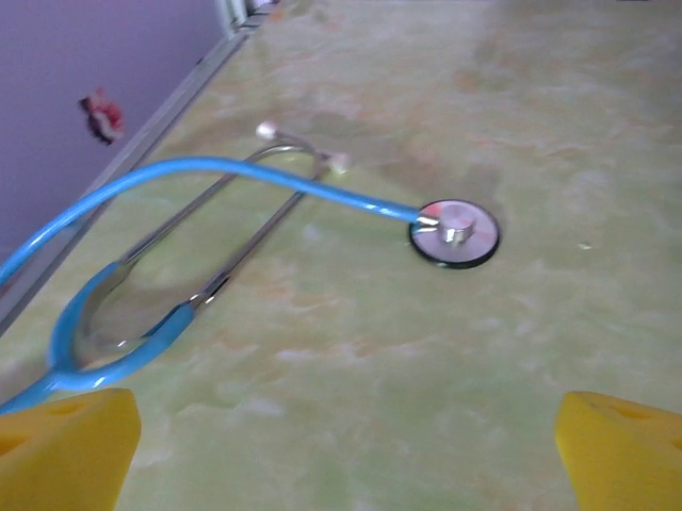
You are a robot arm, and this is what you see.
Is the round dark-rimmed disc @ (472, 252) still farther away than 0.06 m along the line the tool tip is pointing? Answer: Yes
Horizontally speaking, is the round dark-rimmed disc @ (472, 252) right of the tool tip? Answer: Yes
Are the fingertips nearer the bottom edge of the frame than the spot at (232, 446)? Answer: No
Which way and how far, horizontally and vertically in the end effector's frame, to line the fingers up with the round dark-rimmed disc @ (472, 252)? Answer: 0.061 m to the right / 0.026 m down
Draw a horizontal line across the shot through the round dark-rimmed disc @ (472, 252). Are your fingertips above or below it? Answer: Below
